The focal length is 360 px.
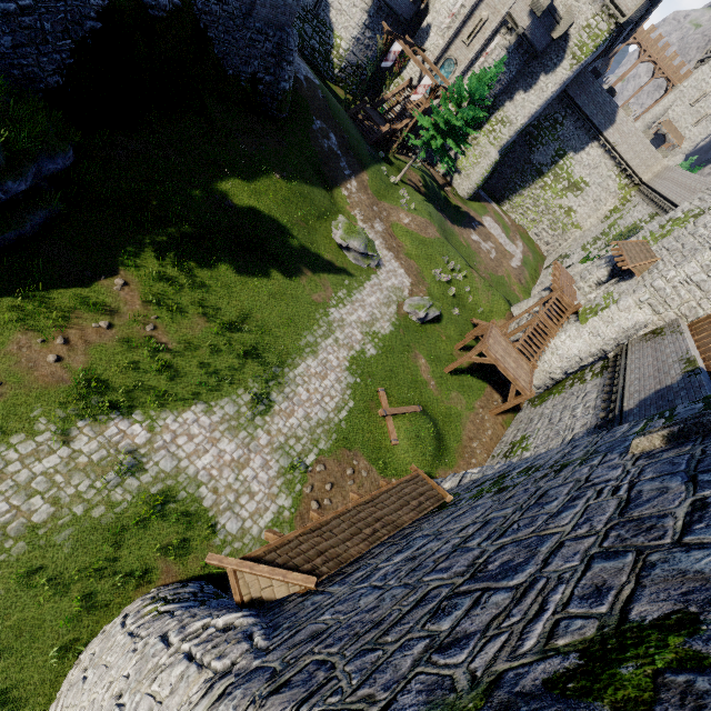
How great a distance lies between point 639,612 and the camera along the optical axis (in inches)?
80.4

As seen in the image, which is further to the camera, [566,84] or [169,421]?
[566,84]

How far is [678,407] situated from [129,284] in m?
16.6

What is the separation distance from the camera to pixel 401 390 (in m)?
19.1

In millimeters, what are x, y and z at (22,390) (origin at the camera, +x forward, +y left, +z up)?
(9695, 9074, -954)

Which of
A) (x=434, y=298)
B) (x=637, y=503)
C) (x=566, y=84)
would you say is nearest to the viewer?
(x=637, y=503)

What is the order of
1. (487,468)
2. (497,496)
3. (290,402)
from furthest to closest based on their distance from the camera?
(290,402) → (487,468) → (497,496)

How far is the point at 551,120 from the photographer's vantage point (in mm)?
44438

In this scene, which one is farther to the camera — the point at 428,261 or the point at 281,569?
the point at 428,261

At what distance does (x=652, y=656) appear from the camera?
171 cm

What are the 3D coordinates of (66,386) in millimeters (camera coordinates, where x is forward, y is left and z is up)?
(10328, 8408, -888)

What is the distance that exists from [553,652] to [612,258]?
3139 cm

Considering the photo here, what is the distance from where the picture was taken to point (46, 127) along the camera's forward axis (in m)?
11.5

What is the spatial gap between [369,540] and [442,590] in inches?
153

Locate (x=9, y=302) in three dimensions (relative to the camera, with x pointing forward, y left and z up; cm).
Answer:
(1055, 1027, 157)

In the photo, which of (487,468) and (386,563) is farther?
(487,468)

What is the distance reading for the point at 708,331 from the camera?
55.9 feet

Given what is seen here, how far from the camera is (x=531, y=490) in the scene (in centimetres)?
616

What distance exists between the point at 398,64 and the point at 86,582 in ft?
148

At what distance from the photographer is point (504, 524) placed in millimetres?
4871

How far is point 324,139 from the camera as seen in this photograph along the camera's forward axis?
26203mm

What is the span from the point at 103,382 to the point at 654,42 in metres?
96.7

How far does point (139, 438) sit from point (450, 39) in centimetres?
4505
